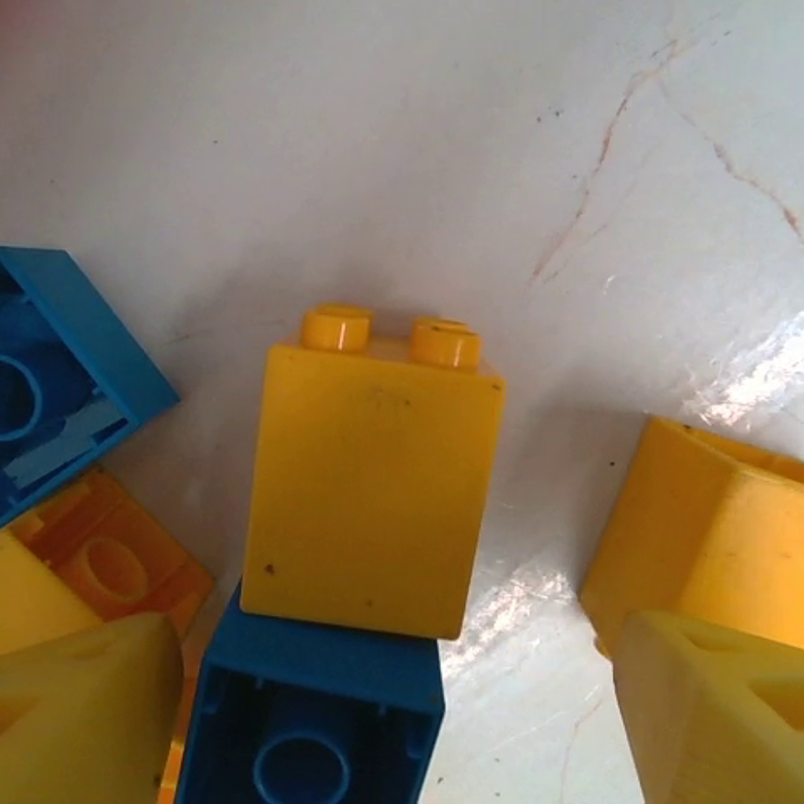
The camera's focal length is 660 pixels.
In the gripper's forward direction, the gap from the tips to the blue brick at (x=19, y=377) measures 1 in.
In this image, the blue brick at (x=19, y=377) sits on the gripper's left.
